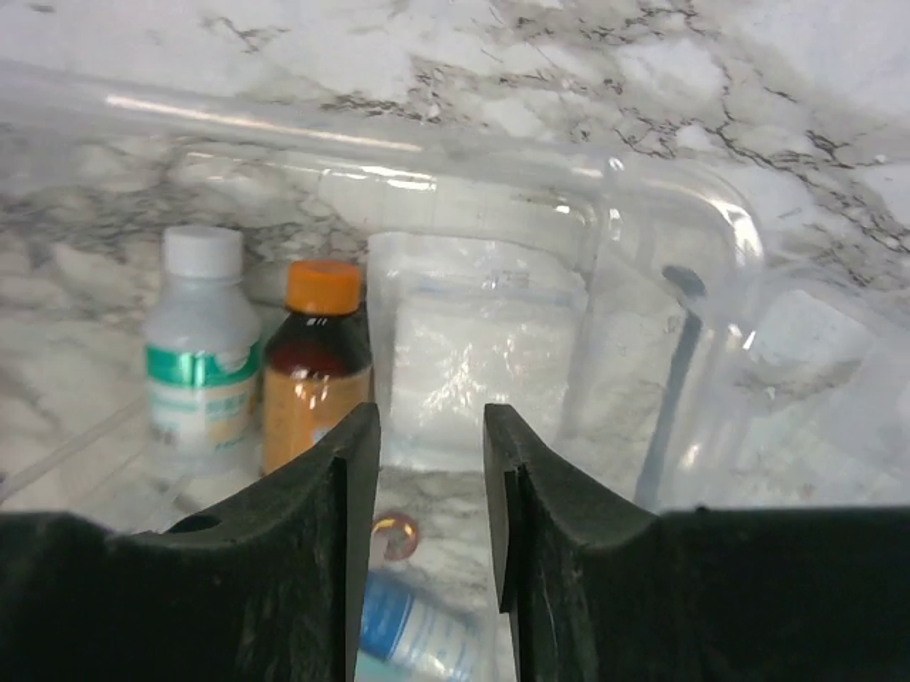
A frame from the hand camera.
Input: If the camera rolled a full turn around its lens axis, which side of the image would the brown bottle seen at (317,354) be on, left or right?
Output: Left
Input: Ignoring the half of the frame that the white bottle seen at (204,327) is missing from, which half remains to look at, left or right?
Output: Left
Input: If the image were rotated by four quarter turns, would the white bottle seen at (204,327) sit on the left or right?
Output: Left
